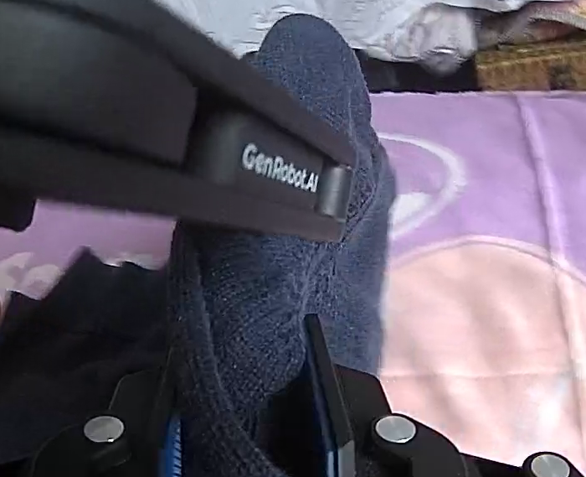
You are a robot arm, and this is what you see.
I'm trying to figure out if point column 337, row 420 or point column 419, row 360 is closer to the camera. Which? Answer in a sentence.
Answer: It looks like point column 337, row 420 is nearer.
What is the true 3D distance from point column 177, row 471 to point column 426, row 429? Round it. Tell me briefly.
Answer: Estimated: 4 cm.
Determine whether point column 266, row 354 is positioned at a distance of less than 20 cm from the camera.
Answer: Yes.
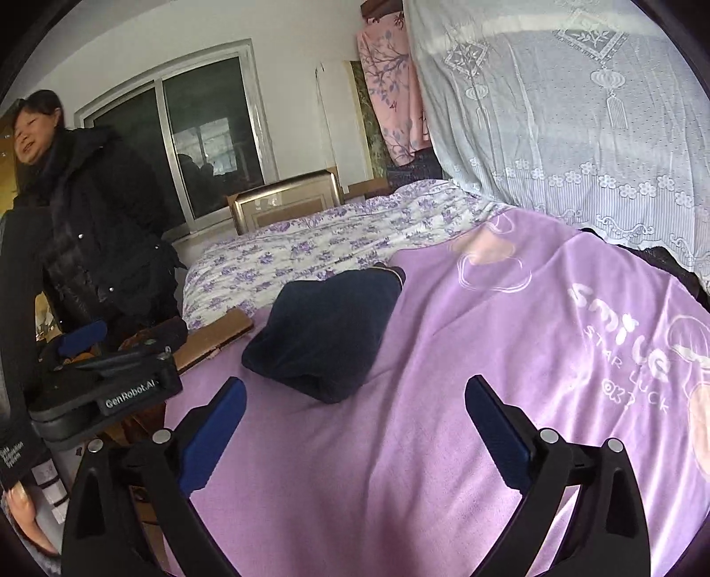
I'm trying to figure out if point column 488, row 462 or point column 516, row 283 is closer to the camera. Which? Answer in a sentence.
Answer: It looks like point column 488, row 462 is nearer.
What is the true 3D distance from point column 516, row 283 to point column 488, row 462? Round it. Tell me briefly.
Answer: Estimated: 31 cm.
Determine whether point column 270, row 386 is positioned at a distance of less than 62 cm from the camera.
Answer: Yes.
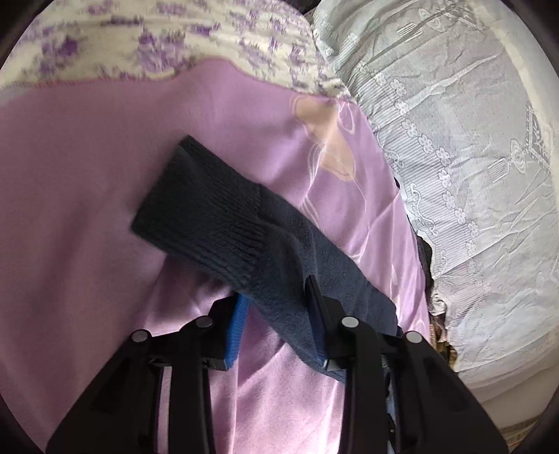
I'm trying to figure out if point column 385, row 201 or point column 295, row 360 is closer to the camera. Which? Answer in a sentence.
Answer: It looks like point column 295, row 360 is nearer.
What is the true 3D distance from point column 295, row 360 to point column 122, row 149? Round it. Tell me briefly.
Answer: Estimated: 16 cm.
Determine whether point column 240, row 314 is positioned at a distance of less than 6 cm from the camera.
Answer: No.
